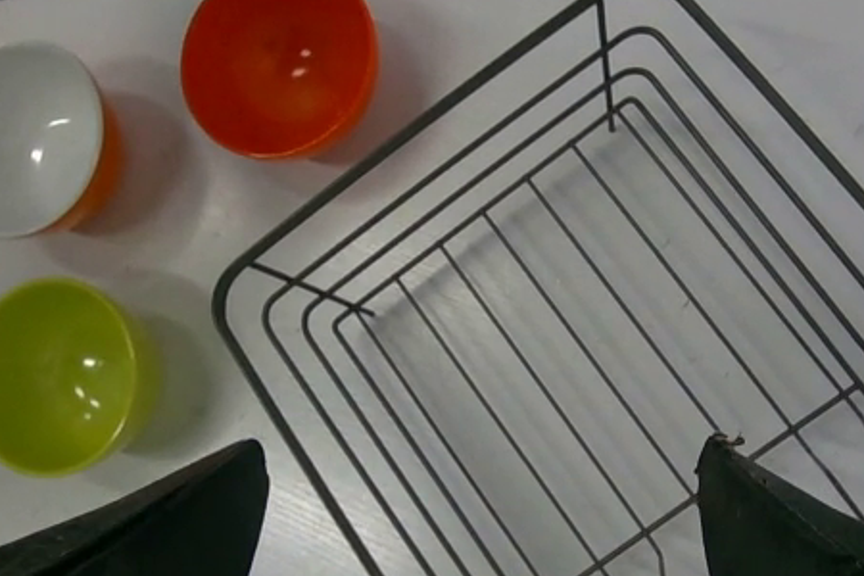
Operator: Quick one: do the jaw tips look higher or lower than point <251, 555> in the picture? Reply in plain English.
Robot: In the picture, the jaw tips appear higher than point <251, 555>.
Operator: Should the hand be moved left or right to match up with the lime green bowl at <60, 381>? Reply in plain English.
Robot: Looks like left.
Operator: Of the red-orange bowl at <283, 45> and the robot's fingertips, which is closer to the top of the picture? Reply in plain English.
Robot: The red-orange bowl at <283, 45> is nearer the top of the picture than the robot's fingertips.
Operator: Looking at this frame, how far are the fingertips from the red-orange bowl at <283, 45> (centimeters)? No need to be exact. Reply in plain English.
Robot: The fingertips are 38 cm from the red-orange bowl at <283, 45>.
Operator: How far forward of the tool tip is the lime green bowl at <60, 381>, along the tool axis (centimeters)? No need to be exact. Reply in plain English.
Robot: 20 cm more.
